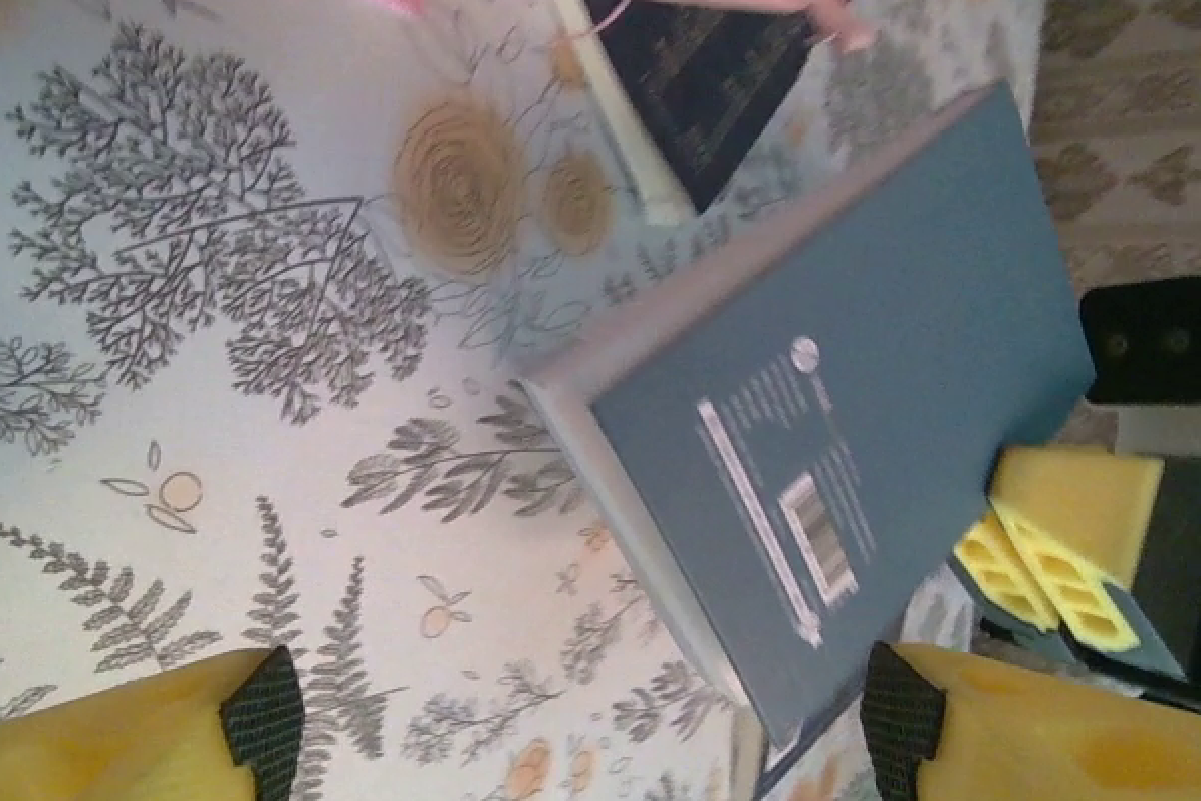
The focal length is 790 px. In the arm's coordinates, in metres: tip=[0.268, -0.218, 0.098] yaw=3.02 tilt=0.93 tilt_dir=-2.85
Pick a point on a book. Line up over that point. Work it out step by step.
Book: pixel (862, 456)
Going straight down, the gripper lands at: (228, 547)
Gap right in the image ~ 0.104 m
Gap up in the image ~ 0.010 m
Image right, in the arm's axes = (cos(yaw), sin(yaw)) = (cos(3.02), sin(3.02)) = (-0.993, 0.121)
Image up, in the arm's axes = (-sin(yaw), cos(yaw)) = (-0.121, -0.993)
Move = gap right * image right + gap up * image up = 0.104 * (-0.993, 0.121) + 0.010 * (-0.121, -0.993) = (-0.104, 0.003) m
Target = tip + move = (0.268, -0.218) + (-0.104, 0.003) = (0.164, -0.215) m
Length of the move = sqrt((-0.104)**2 + 0.003**2) = 0.104 m
Lined up before the move (within 0.02 m)? 0.104 >= 0.02, so no
